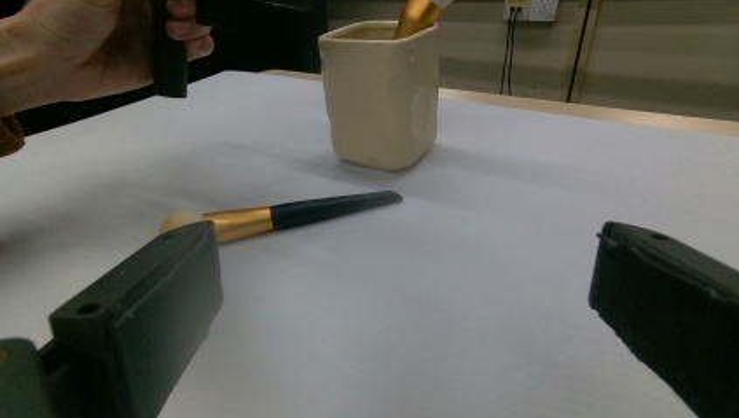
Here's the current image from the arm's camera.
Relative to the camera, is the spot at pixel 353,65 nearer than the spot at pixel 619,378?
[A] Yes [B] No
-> B
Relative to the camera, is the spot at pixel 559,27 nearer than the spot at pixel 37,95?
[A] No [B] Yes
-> A
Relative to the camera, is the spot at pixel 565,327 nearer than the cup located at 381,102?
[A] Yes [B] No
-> A
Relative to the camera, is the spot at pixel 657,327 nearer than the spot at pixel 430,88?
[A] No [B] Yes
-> B
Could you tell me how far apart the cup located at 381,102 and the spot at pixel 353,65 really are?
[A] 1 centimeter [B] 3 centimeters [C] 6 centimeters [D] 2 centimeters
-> B
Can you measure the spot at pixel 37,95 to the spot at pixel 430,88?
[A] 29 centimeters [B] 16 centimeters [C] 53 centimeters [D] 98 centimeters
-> A
